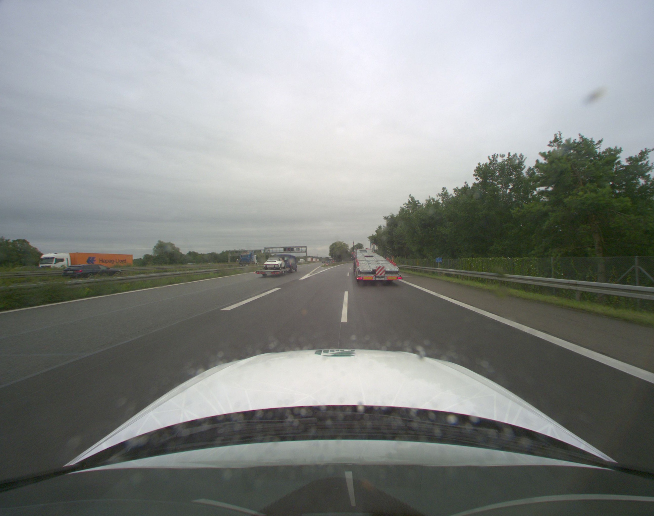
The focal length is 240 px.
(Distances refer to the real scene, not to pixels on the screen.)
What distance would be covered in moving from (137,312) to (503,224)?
83.2 feet

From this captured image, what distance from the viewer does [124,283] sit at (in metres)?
13.3

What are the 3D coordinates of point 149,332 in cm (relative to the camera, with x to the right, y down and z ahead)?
(-400, 165, 537)

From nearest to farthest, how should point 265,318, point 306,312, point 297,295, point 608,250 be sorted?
point 265,318 < point 306,312 < point 297,295 < point 608,250

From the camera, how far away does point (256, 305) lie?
843 cm

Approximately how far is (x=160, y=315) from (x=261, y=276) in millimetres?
16049

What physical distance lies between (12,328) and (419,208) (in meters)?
36.8

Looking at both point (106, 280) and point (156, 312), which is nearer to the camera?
point (156, 312)

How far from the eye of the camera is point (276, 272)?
70.3 feet

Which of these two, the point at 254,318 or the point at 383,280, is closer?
the point at 254,318

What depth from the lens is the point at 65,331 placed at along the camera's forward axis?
548 cm

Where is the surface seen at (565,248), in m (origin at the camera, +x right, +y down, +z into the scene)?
(12.28, -0.40, 12.88)

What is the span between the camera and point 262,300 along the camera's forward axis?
31.1ft

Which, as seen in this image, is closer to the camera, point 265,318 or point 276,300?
point 265,318

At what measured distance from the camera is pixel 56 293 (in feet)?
30.7

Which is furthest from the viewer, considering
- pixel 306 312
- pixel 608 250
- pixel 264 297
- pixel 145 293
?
pixel 608 250

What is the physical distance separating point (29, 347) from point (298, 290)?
30.3 ft

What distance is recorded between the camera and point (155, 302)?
9.22 meters

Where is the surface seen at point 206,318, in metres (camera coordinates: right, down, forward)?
(-3.36, 1.63, 6.54)

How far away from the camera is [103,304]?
8959 mm

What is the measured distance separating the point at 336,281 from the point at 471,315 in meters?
12.0

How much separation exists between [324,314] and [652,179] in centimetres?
1196

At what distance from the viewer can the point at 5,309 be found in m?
8.00
